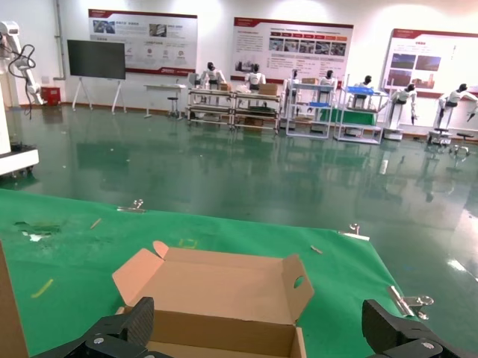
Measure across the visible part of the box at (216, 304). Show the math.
Real size: about 25.1 cm
Edges: (121, 295), (301, 313)
Apparent size = sqrt((301 - 121)^2 + (313 - 295)^2) = 181 px
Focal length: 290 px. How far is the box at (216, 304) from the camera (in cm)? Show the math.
Distance = focal length * real size / apparent size = 290 * 25.1 / 181 = 40.2 cm
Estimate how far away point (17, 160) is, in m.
2.520
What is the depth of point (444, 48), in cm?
510.8
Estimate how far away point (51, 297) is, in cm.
45.5
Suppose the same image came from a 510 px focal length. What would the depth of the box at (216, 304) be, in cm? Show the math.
Distance = focal length * real size / apparent size = 510 * 25.1 / 181 = 70.7 cm
